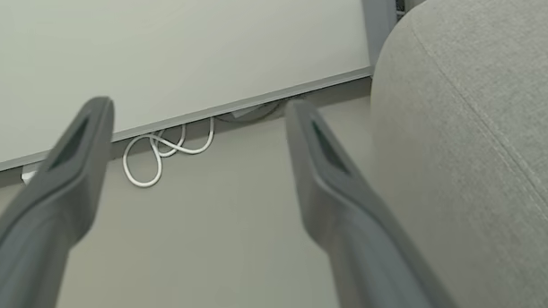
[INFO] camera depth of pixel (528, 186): 0.273 metres.
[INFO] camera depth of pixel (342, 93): 0.910 metres.
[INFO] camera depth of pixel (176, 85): 0.784 metres.
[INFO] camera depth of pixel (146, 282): 0.679 metres.
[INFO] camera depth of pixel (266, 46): 0.759 metres.
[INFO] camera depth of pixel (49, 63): 0.712 metres.
